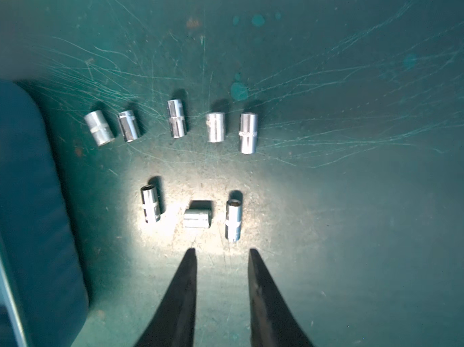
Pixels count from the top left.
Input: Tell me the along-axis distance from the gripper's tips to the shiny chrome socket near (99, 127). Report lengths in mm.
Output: Still 95 millimeters.
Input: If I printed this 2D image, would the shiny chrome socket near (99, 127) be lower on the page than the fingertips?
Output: No.
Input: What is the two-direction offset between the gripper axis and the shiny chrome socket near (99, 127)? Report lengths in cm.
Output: It's 8.9 centimeters to the left and 2.1 centimeters up.
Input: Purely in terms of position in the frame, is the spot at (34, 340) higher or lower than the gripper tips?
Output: In the frame, the spot at (34, 340) appears lower than the gripper tips.
